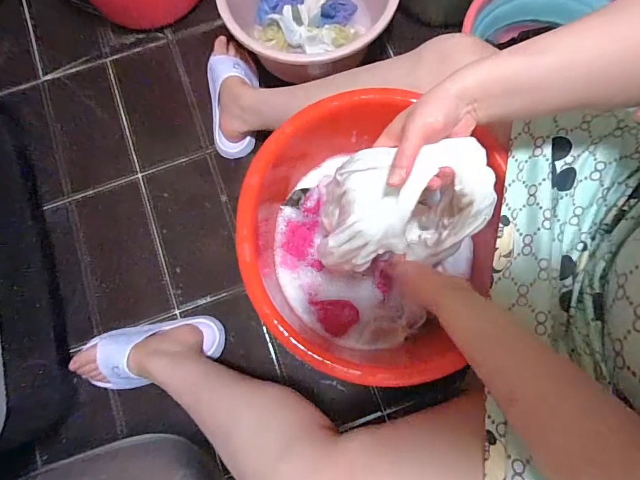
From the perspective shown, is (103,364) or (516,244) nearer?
(516,244)

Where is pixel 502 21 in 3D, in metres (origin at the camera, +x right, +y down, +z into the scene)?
(0.384, -0.461, 0.772)

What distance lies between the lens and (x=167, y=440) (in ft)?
2.162

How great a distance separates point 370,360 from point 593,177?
352mm

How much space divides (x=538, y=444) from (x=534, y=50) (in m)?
0.328

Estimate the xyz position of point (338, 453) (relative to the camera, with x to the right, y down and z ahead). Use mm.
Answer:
(19, 218, 374)

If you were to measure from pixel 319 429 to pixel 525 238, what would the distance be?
0.323m

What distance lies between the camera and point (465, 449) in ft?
1.252

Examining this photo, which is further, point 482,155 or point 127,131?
point 127,131

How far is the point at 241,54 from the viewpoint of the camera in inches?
30.74

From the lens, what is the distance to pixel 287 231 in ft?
1.853

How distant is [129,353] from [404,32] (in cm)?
84.2

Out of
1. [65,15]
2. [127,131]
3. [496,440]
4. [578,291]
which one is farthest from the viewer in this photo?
[65,15]

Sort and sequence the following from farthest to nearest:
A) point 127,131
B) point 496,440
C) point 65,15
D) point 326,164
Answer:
point 65,15 > point 127,131 > point 326,164 > point 496,440

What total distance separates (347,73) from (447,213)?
329mm

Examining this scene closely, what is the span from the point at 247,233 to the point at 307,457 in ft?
0.823

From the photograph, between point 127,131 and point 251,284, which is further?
point 127,131

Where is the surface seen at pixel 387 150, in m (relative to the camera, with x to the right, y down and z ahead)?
(0.065, -0.087, 0.353)

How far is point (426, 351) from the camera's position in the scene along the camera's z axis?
1.703 feet

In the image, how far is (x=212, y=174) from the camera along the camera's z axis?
760mm

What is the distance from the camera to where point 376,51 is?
82.4cm

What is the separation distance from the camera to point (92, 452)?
65.0 centimetres

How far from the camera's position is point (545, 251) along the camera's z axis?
0.395m
